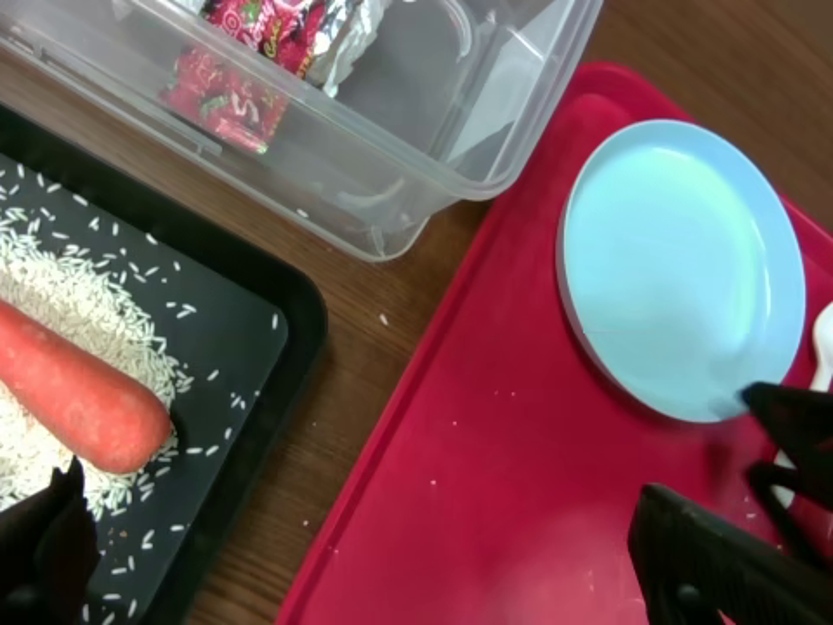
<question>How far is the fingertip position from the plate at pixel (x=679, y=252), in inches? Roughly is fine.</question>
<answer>13in</answer>
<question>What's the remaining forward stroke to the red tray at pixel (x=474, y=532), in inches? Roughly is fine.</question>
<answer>6in</answer>
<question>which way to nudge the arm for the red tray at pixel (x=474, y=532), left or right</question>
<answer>right</answer>
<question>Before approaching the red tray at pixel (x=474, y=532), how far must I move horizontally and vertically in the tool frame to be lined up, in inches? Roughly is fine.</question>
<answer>2in to the right / 6in down</answer>
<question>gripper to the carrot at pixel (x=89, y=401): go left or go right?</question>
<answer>left</answer>
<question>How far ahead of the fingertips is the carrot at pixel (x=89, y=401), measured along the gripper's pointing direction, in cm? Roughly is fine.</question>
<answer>11cm</answer>
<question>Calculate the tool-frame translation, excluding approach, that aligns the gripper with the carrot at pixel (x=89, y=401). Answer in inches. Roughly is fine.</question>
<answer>4in to the left / 2in down</answer>
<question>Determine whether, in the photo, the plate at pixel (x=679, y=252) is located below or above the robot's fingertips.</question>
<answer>above</answer>
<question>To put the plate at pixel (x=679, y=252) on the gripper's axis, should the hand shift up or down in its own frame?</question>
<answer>down</answer>
